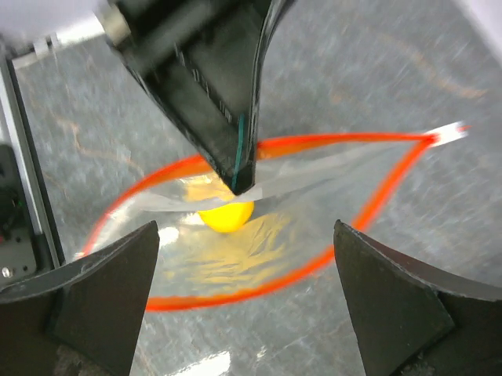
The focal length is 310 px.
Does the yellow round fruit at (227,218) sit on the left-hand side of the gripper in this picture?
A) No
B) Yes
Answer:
B
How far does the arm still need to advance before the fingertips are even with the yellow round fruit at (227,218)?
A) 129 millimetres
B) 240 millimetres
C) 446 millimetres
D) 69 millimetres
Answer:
A
